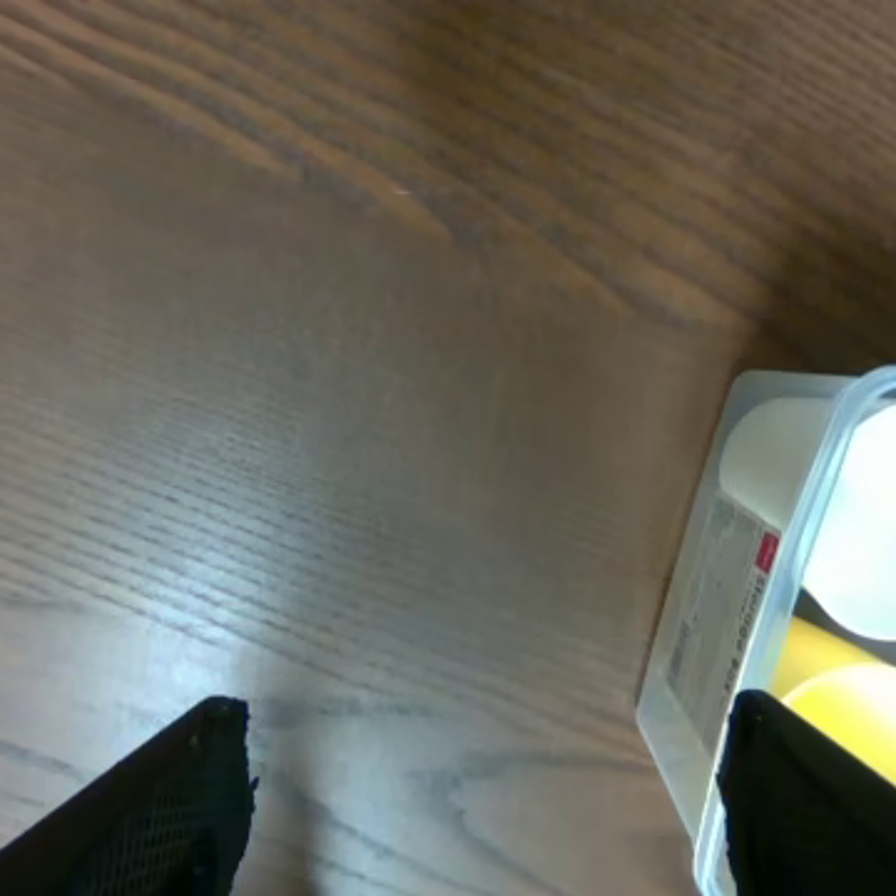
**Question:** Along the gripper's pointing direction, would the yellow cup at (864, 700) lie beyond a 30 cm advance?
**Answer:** no

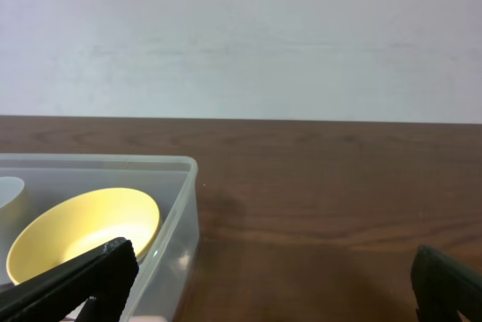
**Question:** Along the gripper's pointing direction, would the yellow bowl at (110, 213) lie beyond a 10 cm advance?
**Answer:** yes

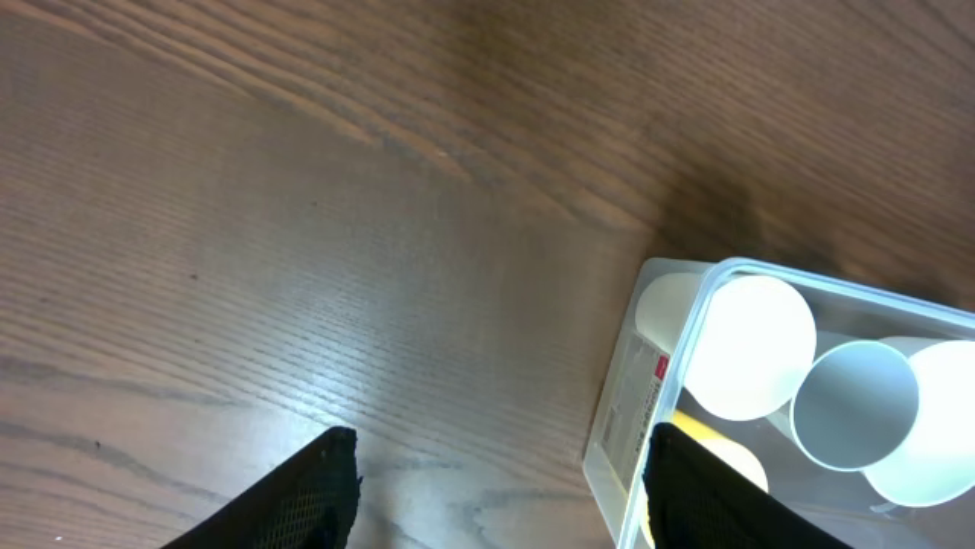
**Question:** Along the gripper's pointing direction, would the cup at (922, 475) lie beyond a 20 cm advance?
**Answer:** no

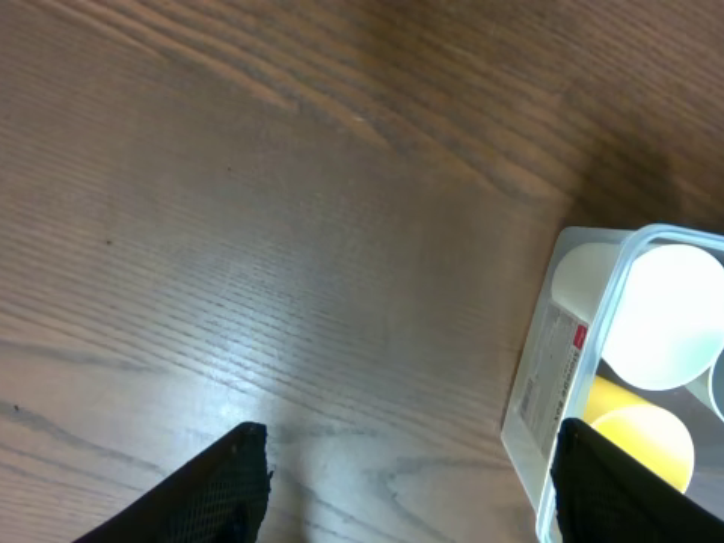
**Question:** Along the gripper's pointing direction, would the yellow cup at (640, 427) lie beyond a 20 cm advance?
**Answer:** no

